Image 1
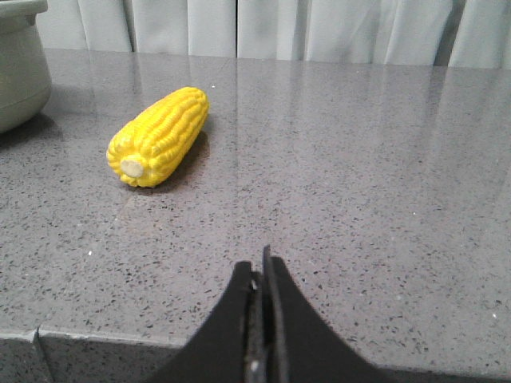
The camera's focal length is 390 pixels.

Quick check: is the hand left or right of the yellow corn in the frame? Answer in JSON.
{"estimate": "right"}
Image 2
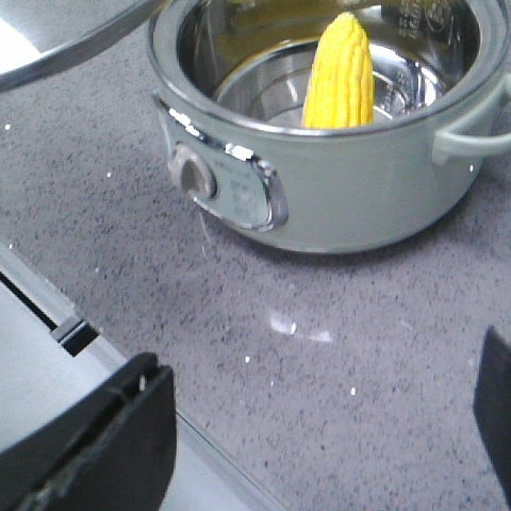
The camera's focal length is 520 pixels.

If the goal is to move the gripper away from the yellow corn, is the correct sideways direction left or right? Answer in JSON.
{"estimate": "left"}
